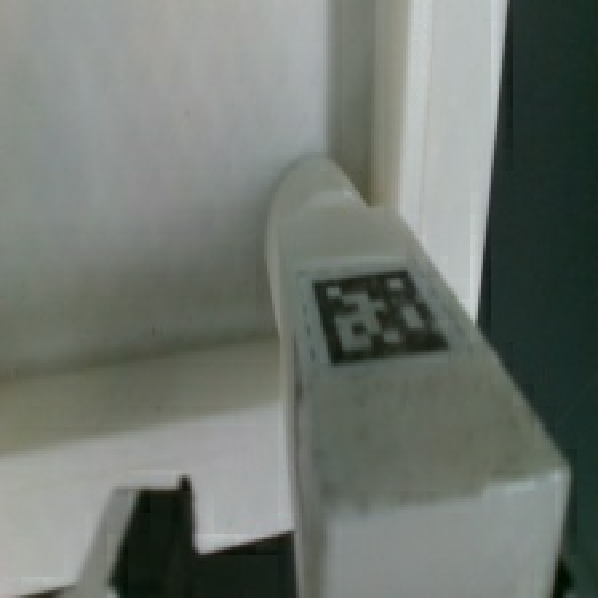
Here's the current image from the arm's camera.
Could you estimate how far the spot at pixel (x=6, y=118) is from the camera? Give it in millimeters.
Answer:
117 millimeters
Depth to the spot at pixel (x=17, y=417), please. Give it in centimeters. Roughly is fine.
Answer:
12 centimeters
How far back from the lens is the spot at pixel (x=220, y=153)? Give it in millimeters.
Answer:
130 millimeters
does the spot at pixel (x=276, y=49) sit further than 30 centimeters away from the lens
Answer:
no
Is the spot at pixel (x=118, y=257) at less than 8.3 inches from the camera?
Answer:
yes
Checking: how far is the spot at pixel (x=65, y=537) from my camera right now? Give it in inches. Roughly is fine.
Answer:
5 inches
